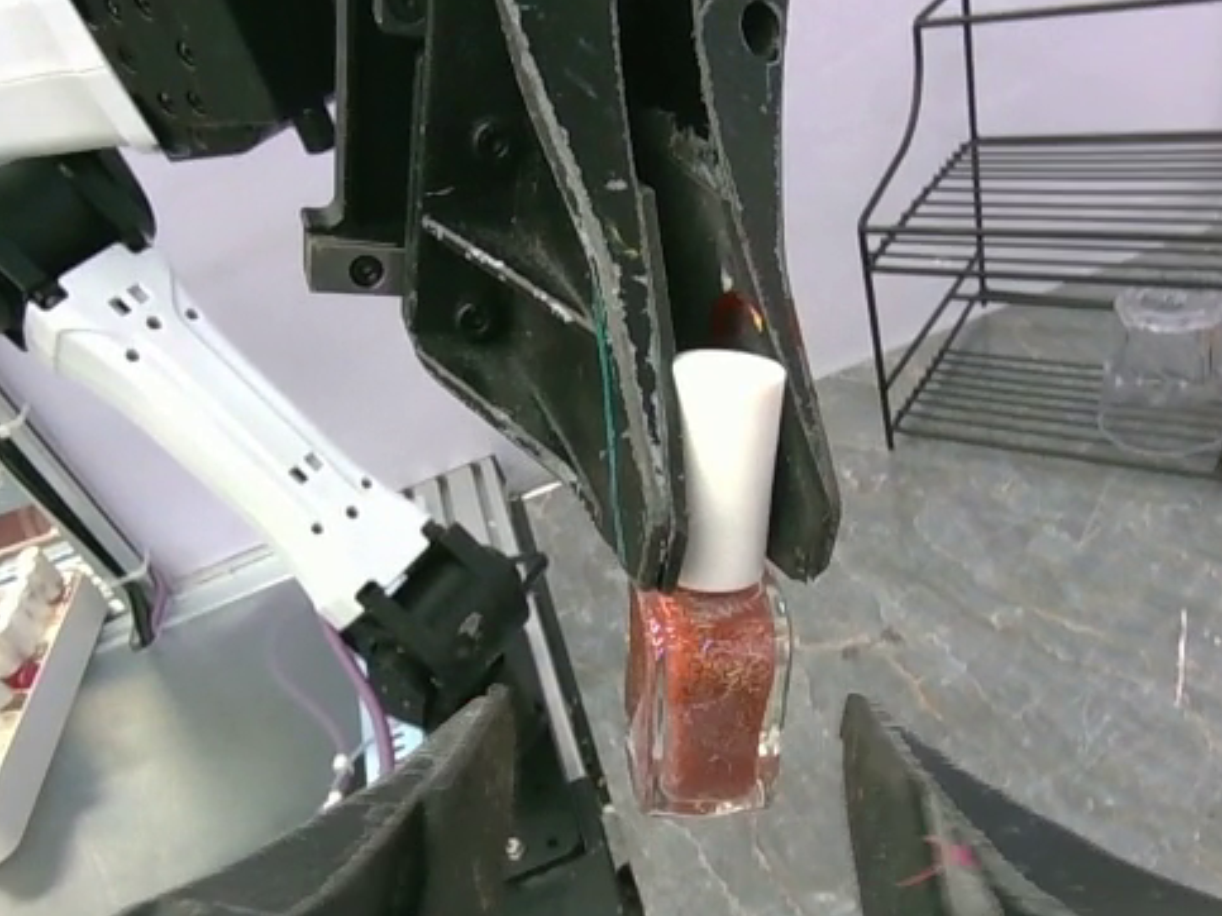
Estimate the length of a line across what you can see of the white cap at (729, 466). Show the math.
Actual size ≈ 3.1 cm
Edges: (729, 350), (729, 590)
Apparent size = 590 - 350 = 240 px
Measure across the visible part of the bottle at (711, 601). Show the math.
Actual size ≈ 6.4 cm
Edges: (698, 815), (728, 353)
Apparent size = √((728 - 698)² + (815 - 353)²) = 463 px
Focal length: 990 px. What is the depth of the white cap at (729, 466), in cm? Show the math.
Distance = focal length · actual size / apparent size = 990 · 3.1 / 240 = 12.8 cm
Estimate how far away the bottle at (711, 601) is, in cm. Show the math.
Distance = focal length · actual size / apparent size = 990 · 6.4 / 463 = 13.7 cm
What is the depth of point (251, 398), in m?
0.459
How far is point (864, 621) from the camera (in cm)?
59.3
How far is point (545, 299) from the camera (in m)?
0.152
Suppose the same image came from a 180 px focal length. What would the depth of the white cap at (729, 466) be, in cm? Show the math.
Distance = focal length · actual size / apparent size = 180 · 3.1 / 240 = 2.3 cm
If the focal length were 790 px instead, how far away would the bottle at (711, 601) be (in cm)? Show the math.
Distance = focal length · actual size / apparent size = 790 · 6.4 / 463 = 10.9 cm
